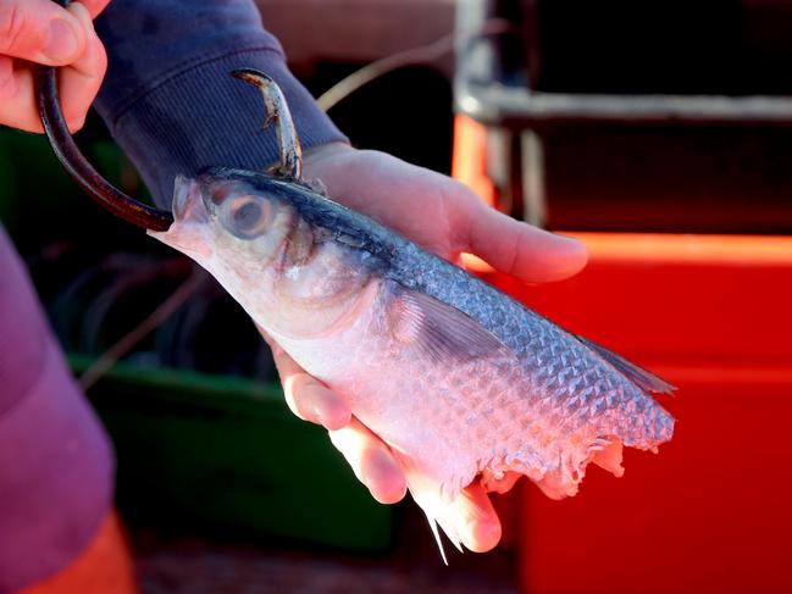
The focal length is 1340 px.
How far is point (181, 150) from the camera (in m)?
0.653
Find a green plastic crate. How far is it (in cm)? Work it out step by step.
Pixel: (230, 461)
Edges: (71, 361), (391, 529)
Size in the image = √((391 - 71)² + (529 - 361)²) = 361 px
Actual size ≈ 25.0 cm
Depth = focal length · actual size / size in the image = 1340 · 25.0 / 361 = 92.8 cm
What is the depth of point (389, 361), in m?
0.562
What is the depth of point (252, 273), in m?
0.547
